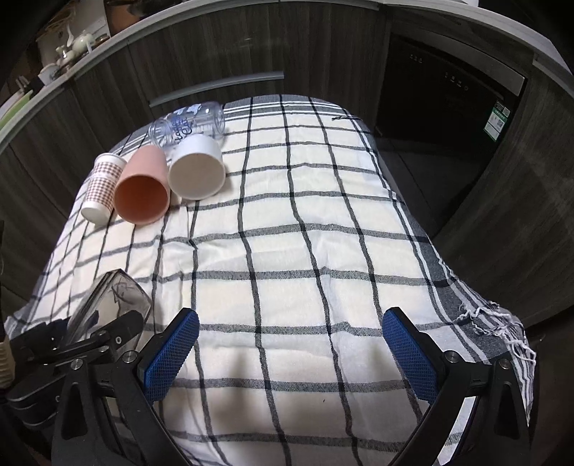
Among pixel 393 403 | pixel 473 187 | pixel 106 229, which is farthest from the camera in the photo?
pixel 473 187

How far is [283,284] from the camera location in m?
0.195

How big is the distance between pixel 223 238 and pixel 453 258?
579 mm

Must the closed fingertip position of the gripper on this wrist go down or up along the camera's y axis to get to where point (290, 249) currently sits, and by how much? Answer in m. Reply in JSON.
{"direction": "up", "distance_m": 0.034}

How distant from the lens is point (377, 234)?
0.217m

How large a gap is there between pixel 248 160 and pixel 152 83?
2.619 feet

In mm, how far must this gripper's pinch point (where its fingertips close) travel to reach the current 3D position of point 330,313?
62

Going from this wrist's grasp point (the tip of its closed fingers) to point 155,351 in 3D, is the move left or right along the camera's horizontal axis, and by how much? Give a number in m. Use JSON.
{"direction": "left", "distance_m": 0.055}

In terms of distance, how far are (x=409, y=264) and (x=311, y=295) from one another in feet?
0.342

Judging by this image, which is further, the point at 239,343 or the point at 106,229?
the point at 106,229

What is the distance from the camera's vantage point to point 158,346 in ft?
0.238

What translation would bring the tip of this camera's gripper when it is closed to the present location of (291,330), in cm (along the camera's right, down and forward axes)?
(0.0, 3.2, 4.4)

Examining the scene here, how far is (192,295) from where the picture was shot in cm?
19.1

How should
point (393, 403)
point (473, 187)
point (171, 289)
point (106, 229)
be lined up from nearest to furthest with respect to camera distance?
point (393, 403) → point (171, 289) → point (106, 229) → point (473, 187)

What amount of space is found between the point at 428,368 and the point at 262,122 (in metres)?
0.395

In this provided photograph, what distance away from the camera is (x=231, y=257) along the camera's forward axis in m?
0.211

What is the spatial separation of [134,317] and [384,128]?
3.259 feet

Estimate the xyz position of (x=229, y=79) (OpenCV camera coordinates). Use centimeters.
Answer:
(-23.7, -65.2, 65.9)

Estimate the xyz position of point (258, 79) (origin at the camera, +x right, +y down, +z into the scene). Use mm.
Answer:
(-126, -650, 673)

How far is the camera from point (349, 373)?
15.2 cm

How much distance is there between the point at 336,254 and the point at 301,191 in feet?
0.295

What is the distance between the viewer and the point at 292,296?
18.8 centimetres

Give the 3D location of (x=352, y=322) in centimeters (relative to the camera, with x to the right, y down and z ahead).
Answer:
(5.2, 6.3, 17.3)

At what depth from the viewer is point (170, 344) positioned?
0.077 meters

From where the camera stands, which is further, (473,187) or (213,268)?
(473,187)

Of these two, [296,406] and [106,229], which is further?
[106,229]

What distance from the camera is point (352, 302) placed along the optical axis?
0.183m
